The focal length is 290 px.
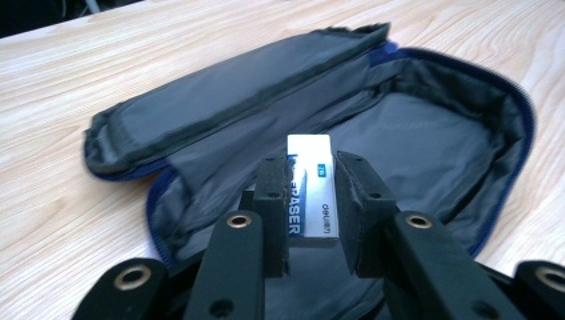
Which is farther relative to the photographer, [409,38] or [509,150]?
[409,38]

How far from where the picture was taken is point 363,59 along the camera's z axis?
20.0 centimetres

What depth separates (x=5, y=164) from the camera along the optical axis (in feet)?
0.63

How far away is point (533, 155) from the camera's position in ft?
0.65

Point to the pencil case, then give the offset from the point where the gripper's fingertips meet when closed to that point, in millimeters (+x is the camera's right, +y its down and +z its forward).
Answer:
(427, 134), offset (88, -25, 81)

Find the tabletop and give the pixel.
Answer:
(53, 220)

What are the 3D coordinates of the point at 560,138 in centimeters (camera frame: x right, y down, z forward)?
(20.2, -1.6, 20.9)

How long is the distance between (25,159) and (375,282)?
0.767 feet

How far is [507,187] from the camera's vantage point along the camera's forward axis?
13.2 centimetres

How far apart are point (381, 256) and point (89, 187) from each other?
182mm

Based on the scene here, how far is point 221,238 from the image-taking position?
64mm

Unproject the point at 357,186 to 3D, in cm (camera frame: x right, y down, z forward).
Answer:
(2.0, 0.7, 7.9)

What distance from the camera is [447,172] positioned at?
0.550ft

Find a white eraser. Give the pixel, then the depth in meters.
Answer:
(309, 194), 0.097 meters

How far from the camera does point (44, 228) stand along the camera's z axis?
163 millimetres

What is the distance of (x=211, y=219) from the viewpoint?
6.51 inches

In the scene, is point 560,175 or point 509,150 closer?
point 509,150

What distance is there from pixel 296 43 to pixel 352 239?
7.82 inches

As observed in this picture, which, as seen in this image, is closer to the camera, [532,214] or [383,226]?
[383,226]

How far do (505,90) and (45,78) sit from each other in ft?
1.16
